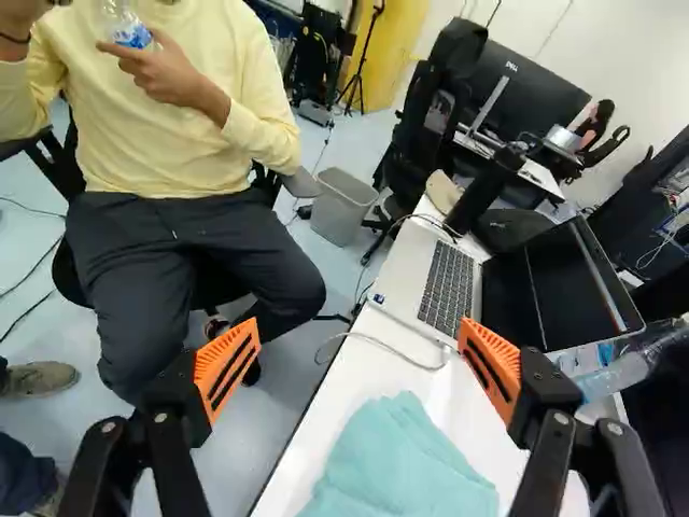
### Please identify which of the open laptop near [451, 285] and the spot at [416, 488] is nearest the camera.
the spot at [416, 488]

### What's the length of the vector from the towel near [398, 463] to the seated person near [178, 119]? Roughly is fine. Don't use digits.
sixty-nine centimetres

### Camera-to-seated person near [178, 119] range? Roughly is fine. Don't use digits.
fifty-one centimetres

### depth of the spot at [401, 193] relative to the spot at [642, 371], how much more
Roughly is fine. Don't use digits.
one hundred two centimetres

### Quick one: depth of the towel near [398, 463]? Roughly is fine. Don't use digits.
twenty-nine centimetres

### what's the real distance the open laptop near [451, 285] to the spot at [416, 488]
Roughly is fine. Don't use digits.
thirty-six centimetres

